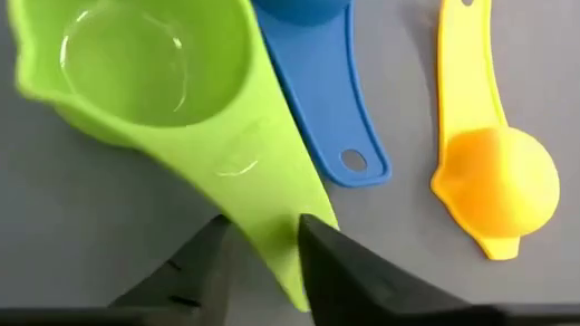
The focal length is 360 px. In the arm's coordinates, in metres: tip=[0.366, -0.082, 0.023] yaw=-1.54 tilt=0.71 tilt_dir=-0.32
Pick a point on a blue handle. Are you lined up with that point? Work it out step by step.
Blue handle: pixel (310, 49)
Spot straight below the gripper: (272, 234)
Gap right in the picture ≈ 0.024 m
Gap up in the picture ≈ 0.079 m
Picture right, in the arm's axes = (cos(yaw), sin(yaw)) = (cos(-1.54), sin(-1.54)) = (0.031, -1.000)
Picture up, in the arm's axes = (-sin(yaw), cos(yaw)) = (1.000, 0.031)
Move = gap right · picture right + gap up · picture up = 0.024 · (0.031, -1.000) + 0.079 · (1.000, 0.031) = (0.080, -0.022) m
Goal = tip + move = (0.366, -0.082) + (0.080, -0.022) = (0.446, -0.104) m
Distance to move = √(0.080² + (-0.022)²) = 0.083 m
Lined up (within 0.02 m)? 0.083 ≥ 0.02, so no
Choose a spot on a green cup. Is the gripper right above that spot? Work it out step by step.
Green cup: pixel (144, 60)
Spot straight below the gripper: (272, 234)
Gap right in the picture ≈ -0.041 m
Gap up in the picture ≈ 0.051 m
Picture right, in the arm's axes = (cos(yaw), sin(yaw)) = (cos(-1.54), sin(-1.54)) = (0.031, -1.000)
Picture up, in the arm's axes = (-sin(yaw), cos(yaw)) = (1.000, 0.031)
Move = gap right · picture right + gap up · picture up = -0.041 · (0.031, -1.000) + 0.051 · (1.000, 0.031) = (0.050, 0.043) m
Goal = tip + move = (0.366, -0.082) + (0.050, 0.043) = (0.416, -0.039) m
Distance to move = √(0.050² + 0.043²) = 0.066 m
Lined up (within 0.02 m)? 0.066 ≥ 0.02, so no
